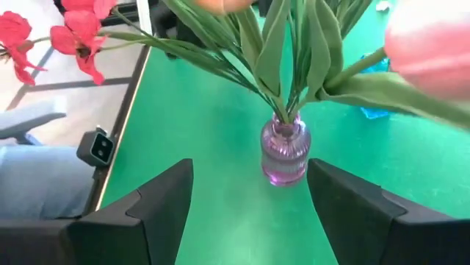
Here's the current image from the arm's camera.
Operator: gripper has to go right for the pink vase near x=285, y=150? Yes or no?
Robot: yes
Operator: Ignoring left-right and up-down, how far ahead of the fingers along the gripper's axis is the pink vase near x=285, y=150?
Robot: Around 15.2 cm to go.
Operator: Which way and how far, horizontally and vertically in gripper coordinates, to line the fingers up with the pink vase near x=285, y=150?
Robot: It's 4.8 cm right and 6.0 cm down.
